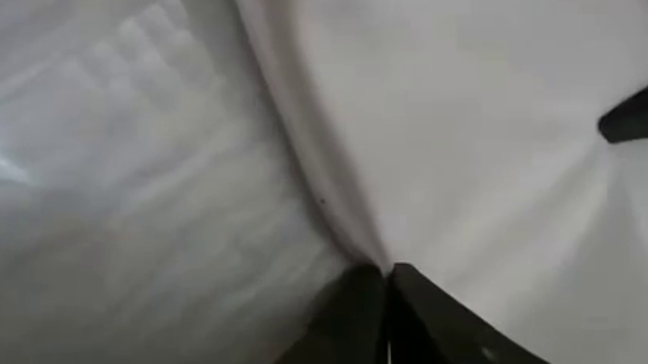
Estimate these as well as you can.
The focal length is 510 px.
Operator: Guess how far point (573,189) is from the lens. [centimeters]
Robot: 14.6 cm
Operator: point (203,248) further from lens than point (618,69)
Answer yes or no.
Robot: no
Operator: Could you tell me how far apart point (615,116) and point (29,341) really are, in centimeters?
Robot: 16.4 cm
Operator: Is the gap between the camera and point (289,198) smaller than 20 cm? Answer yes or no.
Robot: yes
